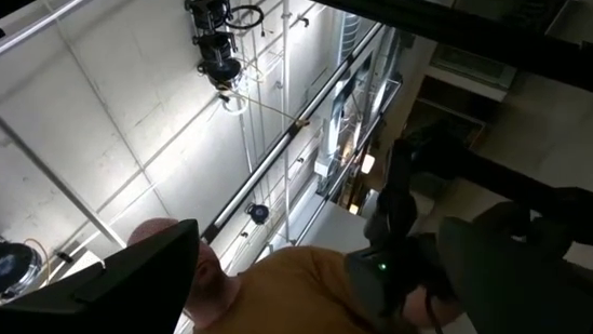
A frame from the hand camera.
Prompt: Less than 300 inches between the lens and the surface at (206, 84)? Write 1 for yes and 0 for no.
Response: 1

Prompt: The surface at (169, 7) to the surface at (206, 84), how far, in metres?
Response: 0.783

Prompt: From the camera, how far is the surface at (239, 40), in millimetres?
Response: 3054

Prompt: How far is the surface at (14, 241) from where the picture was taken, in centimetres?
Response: 204.9

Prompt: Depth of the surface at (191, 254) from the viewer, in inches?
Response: 3.9

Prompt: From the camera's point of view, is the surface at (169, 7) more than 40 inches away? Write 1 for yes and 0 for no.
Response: 1

